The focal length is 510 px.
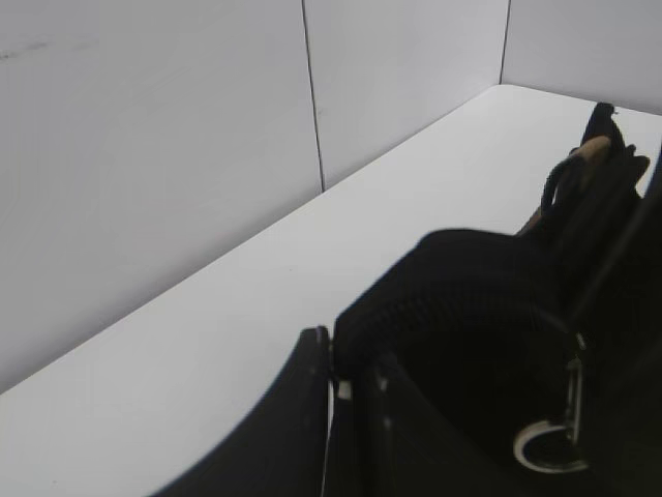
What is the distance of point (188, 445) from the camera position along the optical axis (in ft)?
1.133

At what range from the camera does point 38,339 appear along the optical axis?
417mm

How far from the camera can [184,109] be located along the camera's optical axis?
0.444 metres

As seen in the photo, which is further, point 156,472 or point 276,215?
point 276,215

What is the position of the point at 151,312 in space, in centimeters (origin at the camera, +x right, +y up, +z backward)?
(-16.1, -6.9, -45.0)

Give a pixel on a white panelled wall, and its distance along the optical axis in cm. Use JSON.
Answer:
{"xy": [156, 155], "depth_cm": 44.2}

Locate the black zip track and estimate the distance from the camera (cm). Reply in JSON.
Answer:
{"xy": [333, 362], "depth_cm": 10.0}

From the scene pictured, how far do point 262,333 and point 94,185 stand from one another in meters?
0.181

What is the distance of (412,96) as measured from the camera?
0.680 meters

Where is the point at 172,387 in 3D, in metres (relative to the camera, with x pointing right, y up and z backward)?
(-0.122, -0.115, -0.383)

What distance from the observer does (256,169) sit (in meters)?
0.529

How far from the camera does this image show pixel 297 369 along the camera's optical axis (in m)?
0.096

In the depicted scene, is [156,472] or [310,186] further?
[310,186]

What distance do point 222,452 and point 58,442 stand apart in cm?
34.6

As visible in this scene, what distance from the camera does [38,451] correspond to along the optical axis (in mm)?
345

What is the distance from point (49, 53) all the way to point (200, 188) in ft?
0.561

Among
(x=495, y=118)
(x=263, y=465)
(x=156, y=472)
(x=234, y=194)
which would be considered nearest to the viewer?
(x=263, y=465)

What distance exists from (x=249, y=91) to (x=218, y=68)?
4.2 centimetres

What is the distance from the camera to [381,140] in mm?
666
